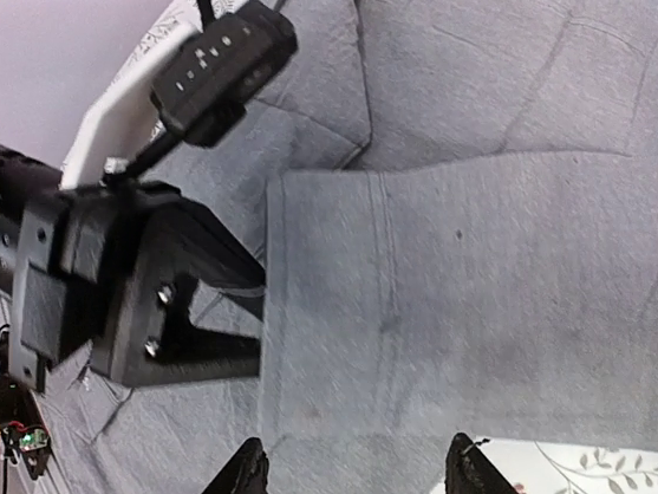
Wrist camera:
[request] Assess if the spot at pixel [83, 59] is at a larger distance from the camera than the spot at pixel [469, 228].
[reply] yes
[request] Compared with the spot at pixel [119, 132], is the spot at pixel [194, 469] closer to the camera?
[reply] no
[request] How far from the camera would you say the spot at pixel [163, 301] is? Measure in cm. A rough figure will do. Write numbers in words.
[reply] thirteen centimetres
[request] distance camera the spot at pixel [503, 330]
Measure in cm. A rough figure will do. Write numbers in words.
[reply] eighteen centimetres
[request] Give me the depth of the spot at pixel [177, 422]. Measure in cm. A rough figure will do. Write numbers in words.
[reply] twenty-five centimetres
